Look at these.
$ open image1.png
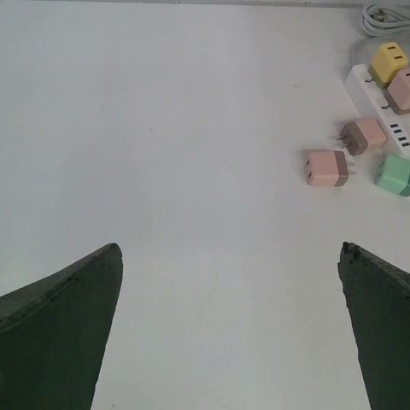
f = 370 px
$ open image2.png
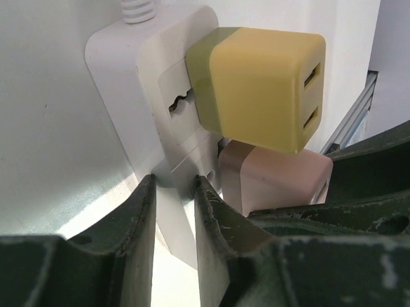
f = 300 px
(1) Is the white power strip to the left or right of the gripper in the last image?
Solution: left
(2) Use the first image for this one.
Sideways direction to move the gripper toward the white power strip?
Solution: right
